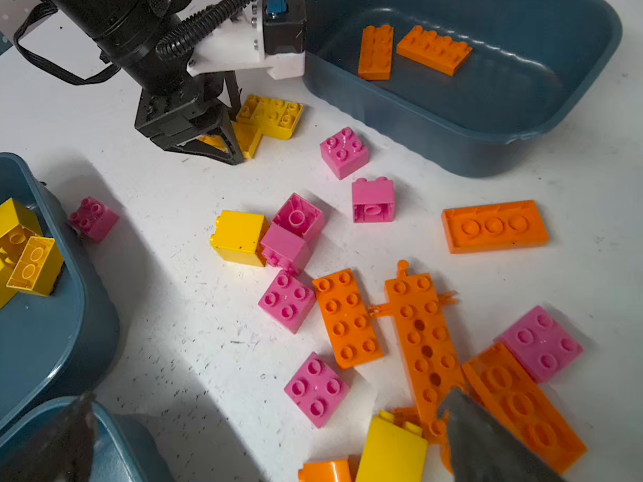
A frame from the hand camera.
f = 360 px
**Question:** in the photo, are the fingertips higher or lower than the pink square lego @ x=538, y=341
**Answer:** lower

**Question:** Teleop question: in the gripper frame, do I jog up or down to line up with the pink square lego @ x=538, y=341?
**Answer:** down

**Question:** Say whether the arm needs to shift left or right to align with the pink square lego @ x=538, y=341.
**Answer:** right

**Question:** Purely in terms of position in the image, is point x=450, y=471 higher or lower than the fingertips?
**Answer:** lower

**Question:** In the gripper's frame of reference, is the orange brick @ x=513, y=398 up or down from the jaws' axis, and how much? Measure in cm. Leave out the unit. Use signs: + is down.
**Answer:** 10.4

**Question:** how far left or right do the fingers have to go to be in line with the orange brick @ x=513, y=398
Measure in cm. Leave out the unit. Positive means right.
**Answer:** 14.7

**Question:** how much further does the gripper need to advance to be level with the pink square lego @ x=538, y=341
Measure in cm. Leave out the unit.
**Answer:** 9.7

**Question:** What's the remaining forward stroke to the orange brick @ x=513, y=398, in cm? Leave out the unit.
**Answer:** 8.0

